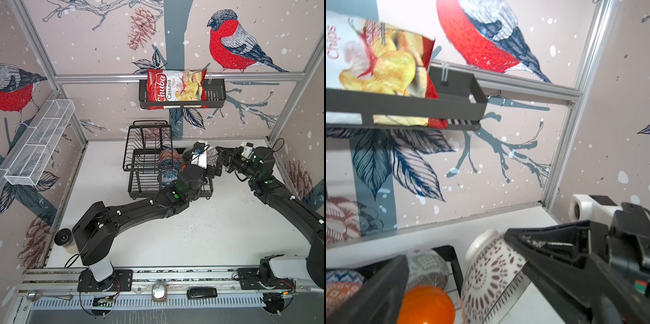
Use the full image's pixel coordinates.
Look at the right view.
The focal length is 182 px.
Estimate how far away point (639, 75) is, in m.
0.474
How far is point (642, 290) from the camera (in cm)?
9.9
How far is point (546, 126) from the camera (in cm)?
64.9
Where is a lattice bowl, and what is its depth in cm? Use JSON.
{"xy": [490, 277], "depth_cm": 14.8}
